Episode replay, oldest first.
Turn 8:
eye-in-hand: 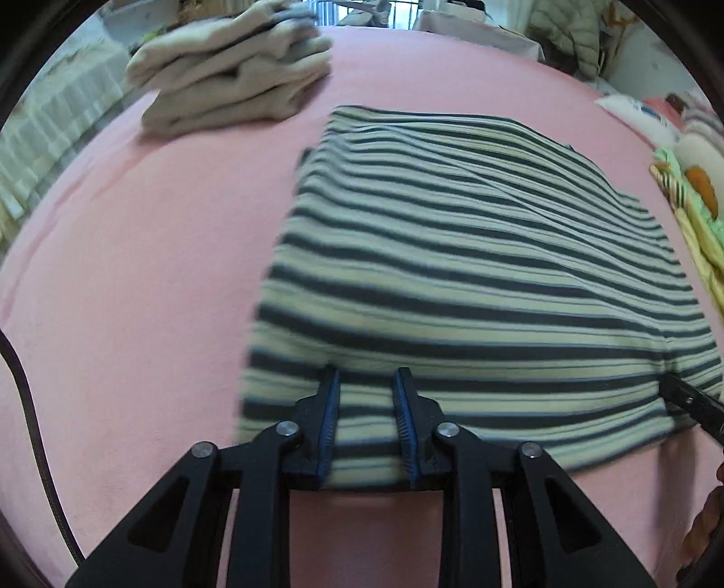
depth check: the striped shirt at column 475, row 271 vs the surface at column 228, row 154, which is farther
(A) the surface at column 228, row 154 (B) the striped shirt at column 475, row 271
(A)
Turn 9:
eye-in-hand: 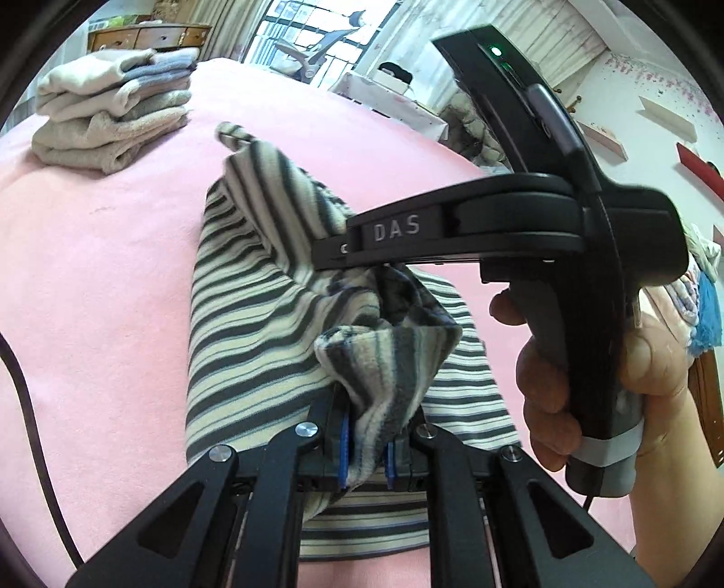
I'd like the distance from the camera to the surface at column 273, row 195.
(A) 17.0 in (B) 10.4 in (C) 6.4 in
(C)
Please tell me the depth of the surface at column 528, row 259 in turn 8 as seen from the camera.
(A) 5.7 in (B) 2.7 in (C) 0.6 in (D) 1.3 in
(A)
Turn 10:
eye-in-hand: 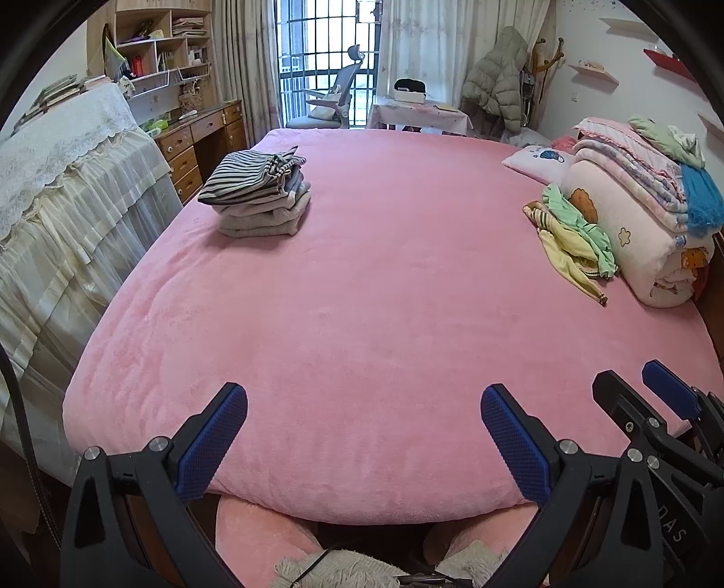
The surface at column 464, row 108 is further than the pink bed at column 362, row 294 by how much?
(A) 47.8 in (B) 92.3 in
(A)
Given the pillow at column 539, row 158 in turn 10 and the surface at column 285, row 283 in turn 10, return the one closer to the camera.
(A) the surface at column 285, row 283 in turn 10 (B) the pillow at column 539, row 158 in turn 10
(A)
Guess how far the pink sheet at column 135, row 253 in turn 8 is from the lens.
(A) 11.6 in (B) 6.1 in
(B)
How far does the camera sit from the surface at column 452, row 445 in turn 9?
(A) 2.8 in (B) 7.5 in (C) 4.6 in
(A)
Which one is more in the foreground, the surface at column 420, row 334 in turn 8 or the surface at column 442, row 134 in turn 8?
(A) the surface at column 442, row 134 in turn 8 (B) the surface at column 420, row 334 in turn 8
(B)
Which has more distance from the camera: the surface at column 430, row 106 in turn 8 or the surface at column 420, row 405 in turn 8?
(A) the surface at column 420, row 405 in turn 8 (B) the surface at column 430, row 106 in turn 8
(B)
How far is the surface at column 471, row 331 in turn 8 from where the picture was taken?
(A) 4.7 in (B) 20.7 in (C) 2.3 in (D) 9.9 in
(A)
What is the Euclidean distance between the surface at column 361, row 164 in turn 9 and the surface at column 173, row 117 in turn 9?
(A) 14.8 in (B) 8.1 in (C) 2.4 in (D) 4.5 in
(A)
